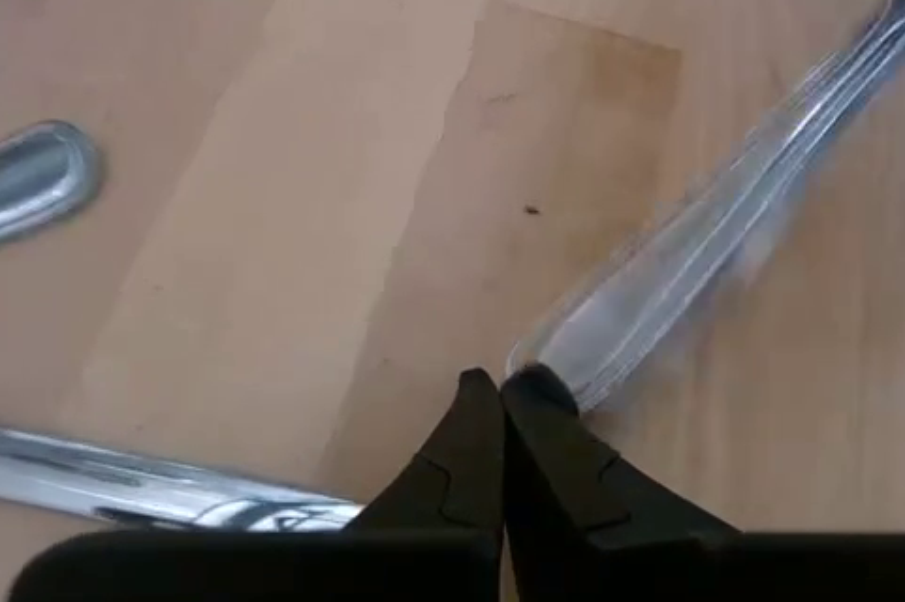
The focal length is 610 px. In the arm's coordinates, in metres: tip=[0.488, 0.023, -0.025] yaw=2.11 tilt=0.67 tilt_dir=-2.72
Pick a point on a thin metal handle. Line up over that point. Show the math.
Thin metal handle: pixel (23, 183)
Going straight down, the gripper lands at: (478, 434)
Offset right in the image: about -0.115 m
Offset up in the image: about 0.062 m
Image right, in the arm's axes = (cos(yaw), sin(yaw)) = (cos(2.11), sin(2.11)) = (-0.513, 0.858)
Image up, in the arm's axes = (-sin(yaw), cos(yaw)) = (-0.858, -0.513)
Move = offset right * image right + offset up * image up = -0.115 * (-0.513, 0.858) + 0.062 * (-0.858, -0.513) = (0.006, -0.130) m
Goal = tip + move = (0.488, 0.023) + (0.006, -0.130) = (0.494, -0.107) m
Distance to move = sqrt(0.006^2 + (-0.130)^2) = 0.130 m
Already lined up (within 0.02 m)? 0.130 >= 0.02, so no
